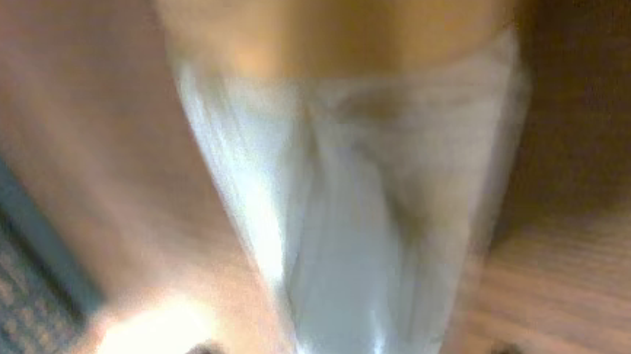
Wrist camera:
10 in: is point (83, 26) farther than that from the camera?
nope
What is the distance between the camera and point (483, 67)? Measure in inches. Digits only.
3.1
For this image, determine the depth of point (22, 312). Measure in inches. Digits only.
22.4
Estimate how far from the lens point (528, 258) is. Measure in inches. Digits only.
3.9
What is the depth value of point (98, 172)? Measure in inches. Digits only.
11.6
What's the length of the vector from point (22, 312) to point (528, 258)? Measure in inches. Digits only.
24.7
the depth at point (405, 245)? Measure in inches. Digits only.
4.2
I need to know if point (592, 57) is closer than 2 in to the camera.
nope
